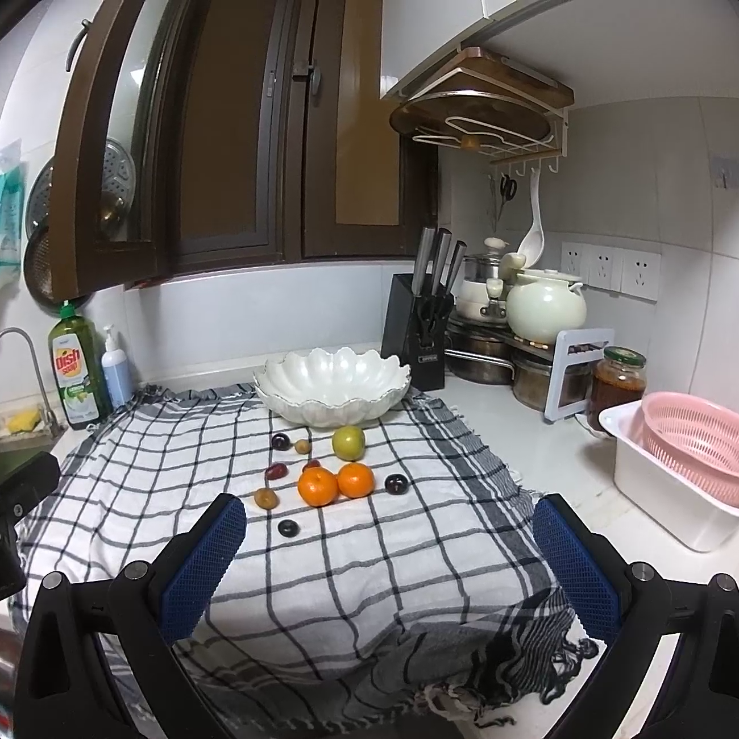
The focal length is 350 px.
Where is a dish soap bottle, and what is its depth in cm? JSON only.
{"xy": [114, 362], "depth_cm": 54.3}
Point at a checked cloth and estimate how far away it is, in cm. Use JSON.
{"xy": [395, 604], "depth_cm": 26.9}
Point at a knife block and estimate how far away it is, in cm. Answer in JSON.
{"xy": [407, 337], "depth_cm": 67.2}
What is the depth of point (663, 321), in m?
0.49
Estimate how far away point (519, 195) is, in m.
0.64
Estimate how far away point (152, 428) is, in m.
0.54
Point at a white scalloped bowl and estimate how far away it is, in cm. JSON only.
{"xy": [322, 388], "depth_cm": 70.3}
